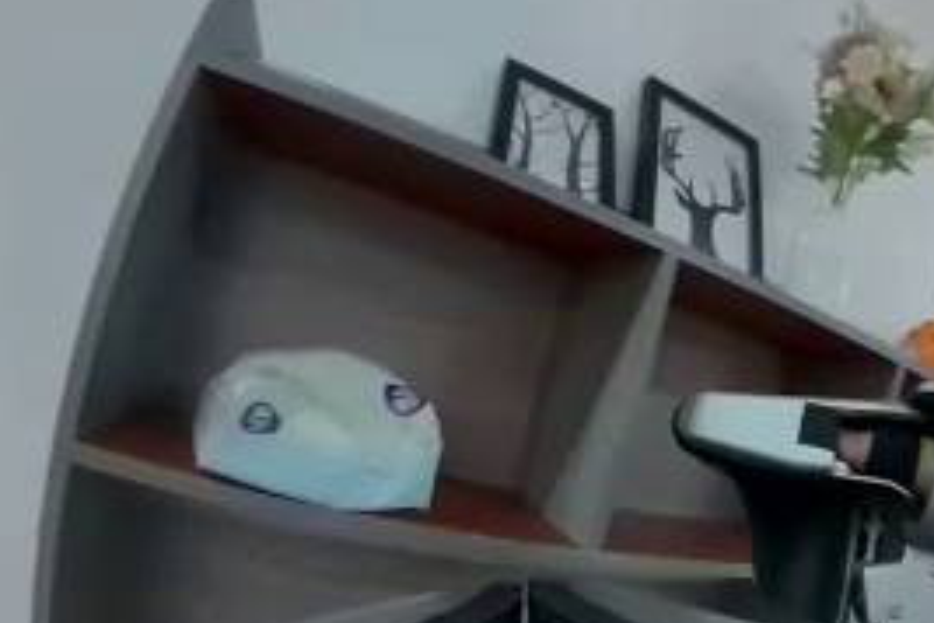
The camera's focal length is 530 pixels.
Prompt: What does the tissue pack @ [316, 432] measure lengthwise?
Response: around 14 cm

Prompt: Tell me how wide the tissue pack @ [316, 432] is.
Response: Probably around 9 cm.

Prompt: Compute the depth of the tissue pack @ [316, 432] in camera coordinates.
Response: The tissue pack @ [316, 432] sits about 28 cm away.

